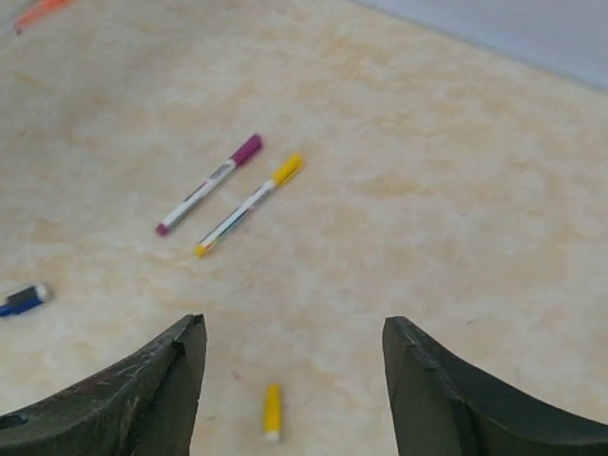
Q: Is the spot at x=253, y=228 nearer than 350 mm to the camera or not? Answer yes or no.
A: no
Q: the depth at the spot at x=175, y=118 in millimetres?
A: 538
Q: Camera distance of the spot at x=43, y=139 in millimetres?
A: 520
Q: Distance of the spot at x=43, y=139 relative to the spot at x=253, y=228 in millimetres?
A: 245
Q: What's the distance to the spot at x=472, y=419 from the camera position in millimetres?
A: 77
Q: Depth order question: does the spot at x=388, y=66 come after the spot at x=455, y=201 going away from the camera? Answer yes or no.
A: yes
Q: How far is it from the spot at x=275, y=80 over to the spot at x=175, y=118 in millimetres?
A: 119
